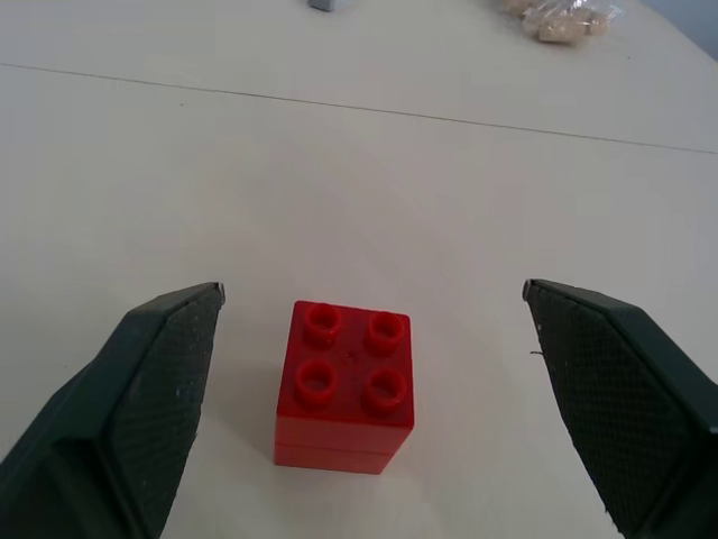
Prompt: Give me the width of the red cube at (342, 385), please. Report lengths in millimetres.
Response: 32 millimetres

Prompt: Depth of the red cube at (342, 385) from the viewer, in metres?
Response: 0.109 metres

